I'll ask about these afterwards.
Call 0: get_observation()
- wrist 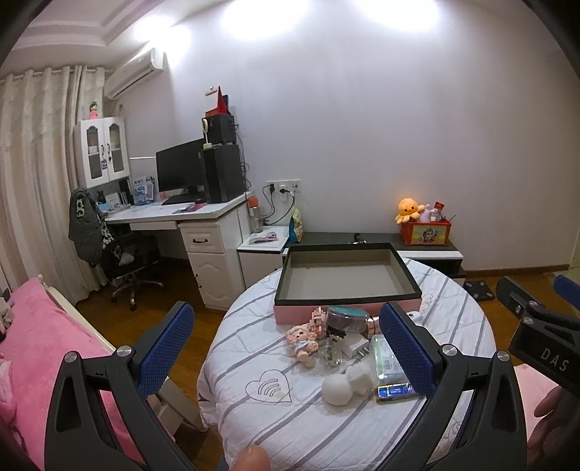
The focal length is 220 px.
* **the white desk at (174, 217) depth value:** 4.2 ft
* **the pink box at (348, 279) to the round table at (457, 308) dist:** 0.9 ft
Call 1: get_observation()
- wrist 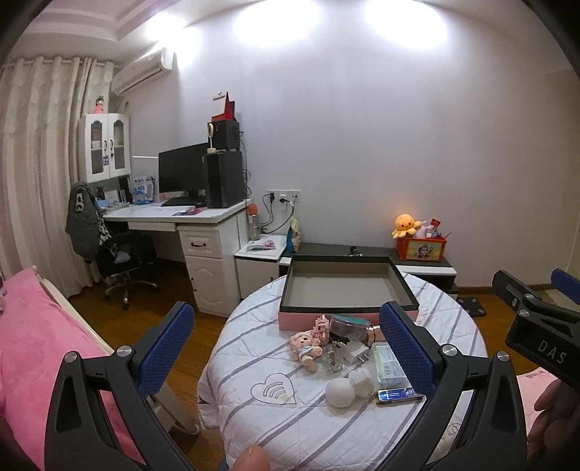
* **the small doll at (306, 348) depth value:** 1.1 ft
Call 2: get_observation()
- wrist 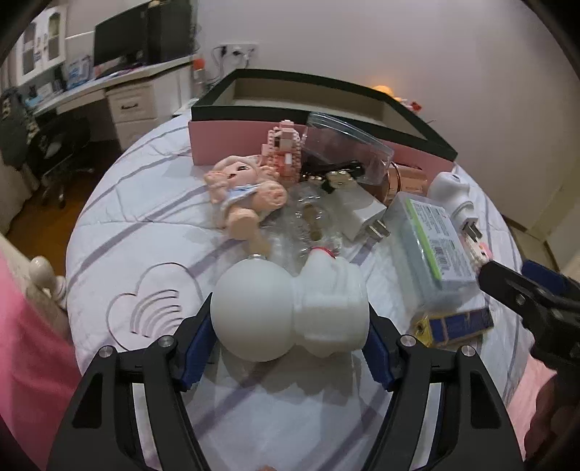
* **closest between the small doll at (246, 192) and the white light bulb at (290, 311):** the white light bulb
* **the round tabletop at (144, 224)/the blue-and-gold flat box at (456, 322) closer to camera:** the blue-and-gold flat box
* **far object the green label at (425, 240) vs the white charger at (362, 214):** the white charger
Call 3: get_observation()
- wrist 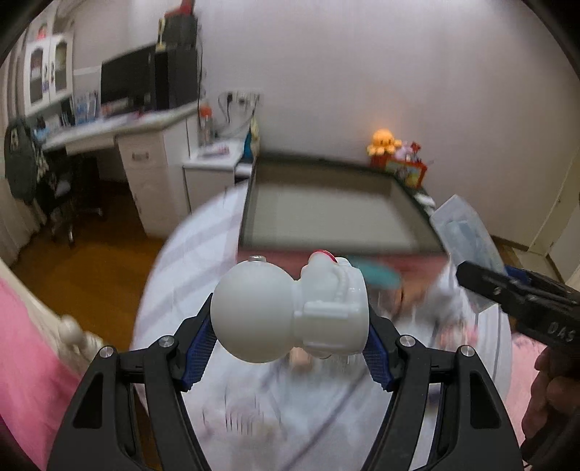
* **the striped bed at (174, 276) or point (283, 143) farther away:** point (283, 143)
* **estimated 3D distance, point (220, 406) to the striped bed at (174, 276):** 0.5 ft
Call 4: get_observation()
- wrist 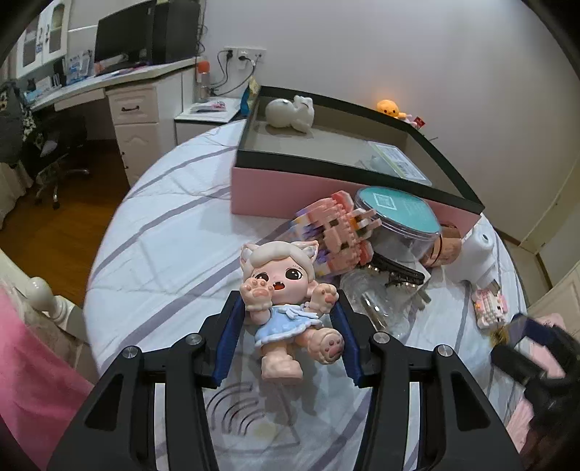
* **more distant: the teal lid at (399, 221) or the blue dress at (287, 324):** the teal lid
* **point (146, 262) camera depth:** 0.4 ft
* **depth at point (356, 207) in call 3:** 1.2 ft
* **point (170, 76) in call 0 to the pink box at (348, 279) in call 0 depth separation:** 3.0 ft
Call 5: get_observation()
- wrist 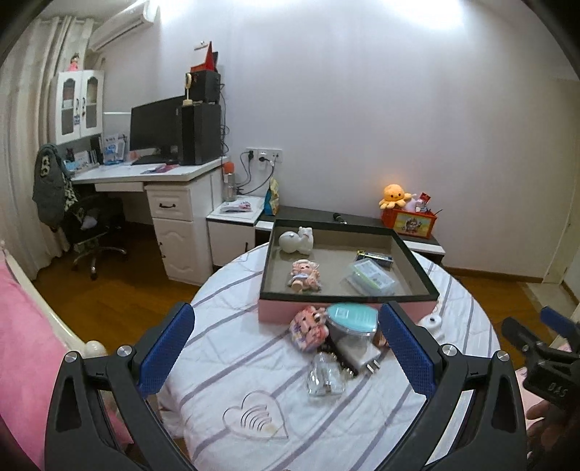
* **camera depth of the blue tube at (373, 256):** 1.4 ft
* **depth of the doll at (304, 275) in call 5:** 1.1 ft
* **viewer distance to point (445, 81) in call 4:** 2.8 ft
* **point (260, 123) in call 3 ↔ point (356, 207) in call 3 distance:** 3.7 ft
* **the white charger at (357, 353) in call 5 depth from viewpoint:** 0.8 ft
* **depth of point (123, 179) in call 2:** 0.5 ft
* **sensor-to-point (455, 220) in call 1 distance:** 4.3 ft
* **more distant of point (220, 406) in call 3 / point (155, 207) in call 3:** point (155, 207) in call 3
